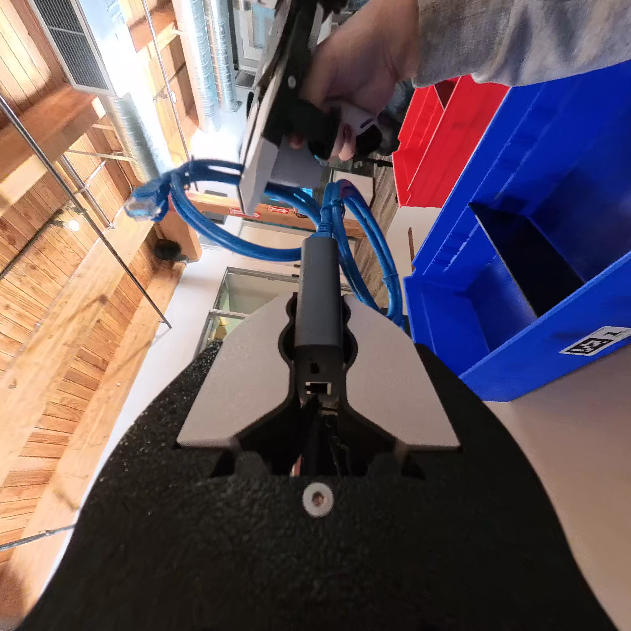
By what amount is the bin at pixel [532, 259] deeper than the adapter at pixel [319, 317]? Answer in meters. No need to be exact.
The bin at pixel [532, 259] is farther by 0.17 m.
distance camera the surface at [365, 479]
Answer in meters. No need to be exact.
About 0.05 m from the camera.
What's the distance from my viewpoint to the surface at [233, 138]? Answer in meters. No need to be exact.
That's 4.57 m.
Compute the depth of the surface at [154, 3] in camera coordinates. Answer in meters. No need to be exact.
3.44 m or so.
